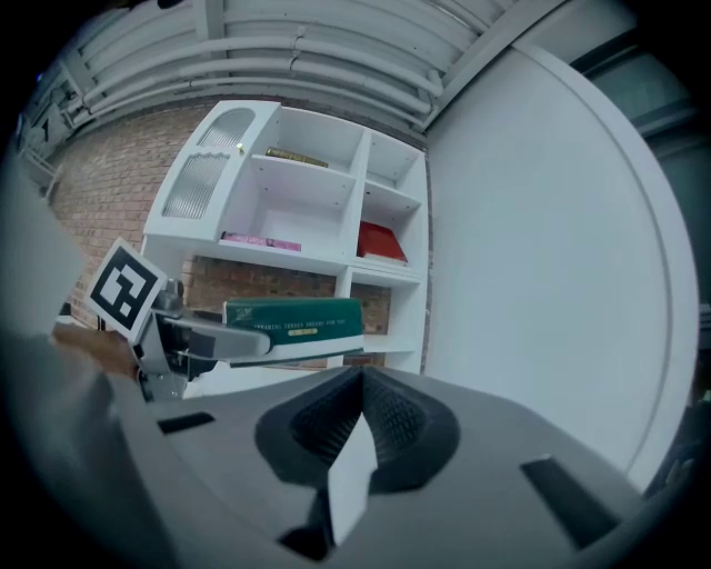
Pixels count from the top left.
Which would the camera see as farther away: the white shelf at (299, 211) or the spot at pixel (243, 231)?
The white shelf at (299, 211).
Depth reading at the spot at pixel (479, 232) (metres)?
0.707 meters.
Between the spot at pixel (434, 342) and the white shelf at (299, 211), how far is it (metres)?
1.005 meters.
Tell me the distance between the camera and the spot at pixel (434, 342). I need it in metres.
0.901 meters.
So how far is the spot at pixel (341, 271) from the spot at pixel (243, 231) (metres)?
0.426 meters.
Give me the range from the camera to the spot at pixel (486, 217). I need it in metres.
0.669 meters.
